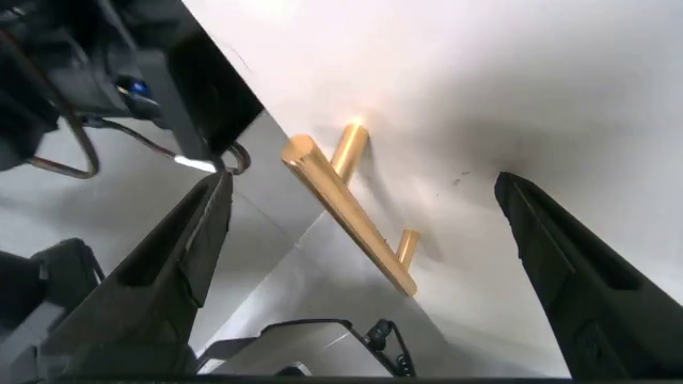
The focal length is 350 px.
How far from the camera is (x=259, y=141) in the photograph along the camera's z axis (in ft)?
2.37
